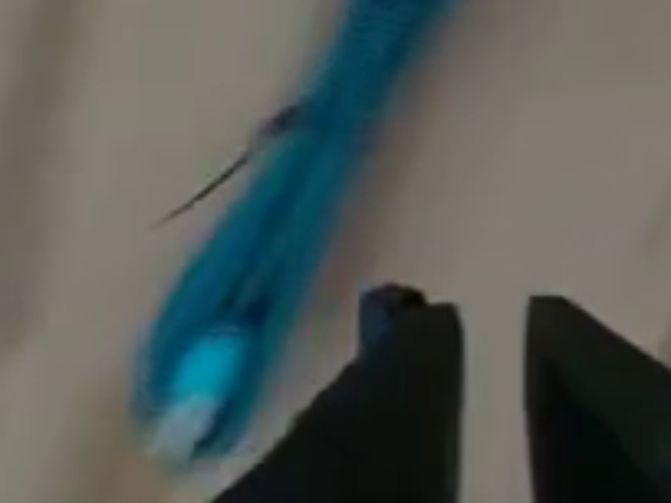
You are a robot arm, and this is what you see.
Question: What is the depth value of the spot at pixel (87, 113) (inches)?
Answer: 9.1 inches, roughly.

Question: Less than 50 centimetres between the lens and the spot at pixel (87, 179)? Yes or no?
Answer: Yes.

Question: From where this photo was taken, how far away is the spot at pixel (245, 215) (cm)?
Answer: Roughly 22.8 centimetres from the viewpoint.

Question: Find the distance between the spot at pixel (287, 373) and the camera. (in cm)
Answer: 24.4 centimetres.

